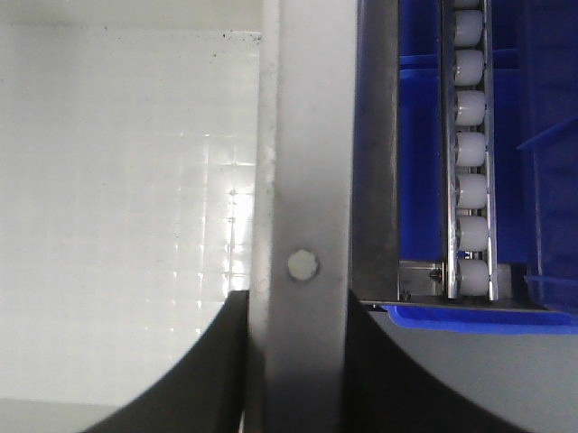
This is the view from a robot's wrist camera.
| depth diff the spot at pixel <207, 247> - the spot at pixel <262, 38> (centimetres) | 22 |
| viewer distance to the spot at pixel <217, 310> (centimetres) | 32 |
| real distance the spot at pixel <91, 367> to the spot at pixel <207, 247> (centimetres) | 12 |
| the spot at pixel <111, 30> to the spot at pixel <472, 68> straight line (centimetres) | 29 |
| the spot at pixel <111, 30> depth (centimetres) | 32 |
